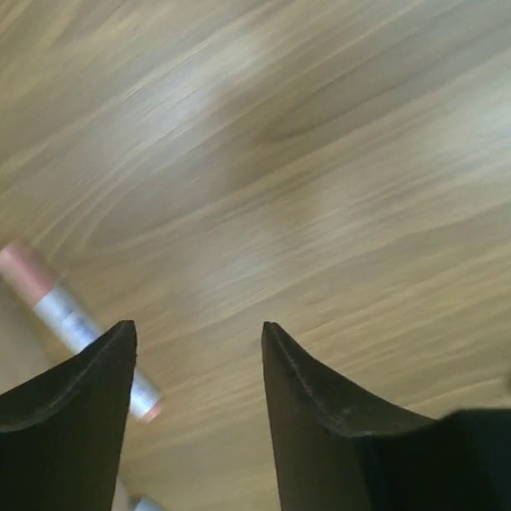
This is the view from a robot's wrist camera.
> How far does the hand need to go straight ahead to be even with the pink marker at <36, 285> in inches?
2.3 inches
> How far does the pink marker at <36, 285> sit to either side of the jaws in inches?
3.4 inches to the left
